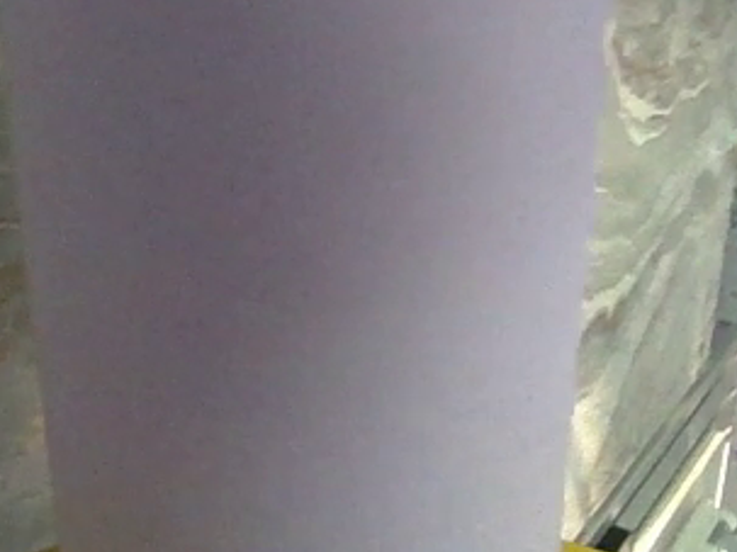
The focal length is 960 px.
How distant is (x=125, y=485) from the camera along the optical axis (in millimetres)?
52

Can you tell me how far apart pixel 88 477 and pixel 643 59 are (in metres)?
0.34

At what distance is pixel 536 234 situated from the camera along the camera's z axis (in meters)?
0.05

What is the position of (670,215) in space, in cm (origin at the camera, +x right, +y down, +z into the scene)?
(13.3, -2.7, 43.4)

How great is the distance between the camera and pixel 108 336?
49 millimetres

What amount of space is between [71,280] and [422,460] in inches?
0.81

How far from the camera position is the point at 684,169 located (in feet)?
1.43

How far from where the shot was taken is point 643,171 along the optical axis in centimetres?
38.7

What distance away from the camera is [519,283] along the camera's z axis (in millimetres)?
50

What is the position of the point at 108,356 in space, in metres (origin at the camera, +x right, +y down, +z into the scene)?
(-0.014, 0.004, 0.049)

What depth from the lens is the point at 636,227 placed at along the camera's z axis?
398mm

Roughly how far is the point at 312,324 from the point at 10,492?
127mm

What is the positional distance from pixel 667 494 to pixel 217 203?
553 millimetres

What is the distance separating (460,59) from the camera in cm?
4.4

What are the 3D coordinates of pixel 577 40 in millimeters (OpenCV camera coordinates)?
(10, -12, 47)

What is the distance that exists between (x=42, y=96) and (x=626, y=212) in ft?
1.17

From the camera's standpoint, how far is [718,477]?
667mm
